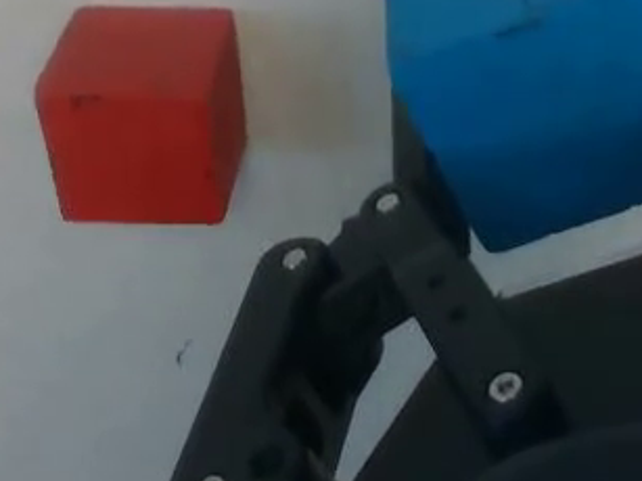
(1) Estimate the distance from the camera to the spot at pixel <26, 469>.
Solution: 55.9 cm.
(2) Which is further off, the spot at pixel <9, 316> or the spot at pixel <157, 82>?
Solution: The spot at pixel <9, 316>.
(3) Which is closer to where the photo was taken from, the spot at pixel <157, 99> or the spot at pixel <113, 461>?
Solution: The spot at pixel <157, 99>.
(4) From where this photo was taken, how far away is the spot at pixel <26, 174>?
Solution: 45.5 cm.
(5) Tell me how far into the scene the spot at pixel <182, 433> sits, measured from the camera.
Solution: 53.3 cm.
